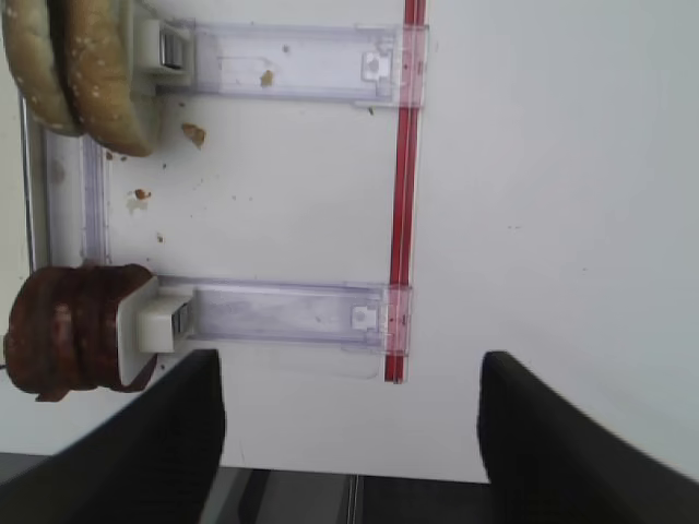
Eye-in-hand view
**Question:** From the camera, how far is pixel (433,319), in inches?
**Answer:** 11.4 in.

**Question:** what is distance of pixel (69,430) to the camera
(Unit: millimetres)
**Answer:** Pixel (69,430) sits about 307 mm away.

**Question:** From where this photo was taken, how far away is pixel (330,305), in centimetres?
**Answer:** Maybe 29.0 cm.

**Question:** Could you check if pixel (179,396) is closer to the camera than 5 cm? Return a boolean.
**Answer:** false

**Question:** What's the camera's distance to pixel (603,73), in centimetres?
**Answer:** Close to 26.7 cm.

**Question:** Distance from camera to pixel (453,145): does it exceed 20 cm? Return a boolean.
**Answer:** true

